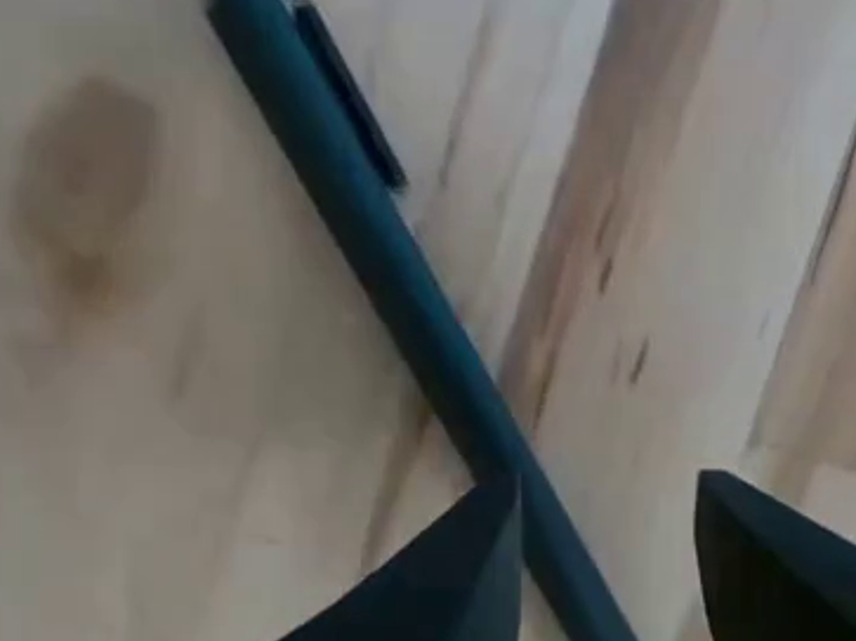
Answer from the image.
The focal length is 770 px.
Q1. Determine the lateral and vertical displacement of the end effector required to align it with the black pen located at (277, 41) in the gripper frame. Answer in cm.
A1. 4.7 centimeters left, 6.1 centimeters up

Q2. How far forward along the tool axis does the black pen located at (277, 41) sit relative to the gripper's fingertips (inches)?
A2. 0.6 inches

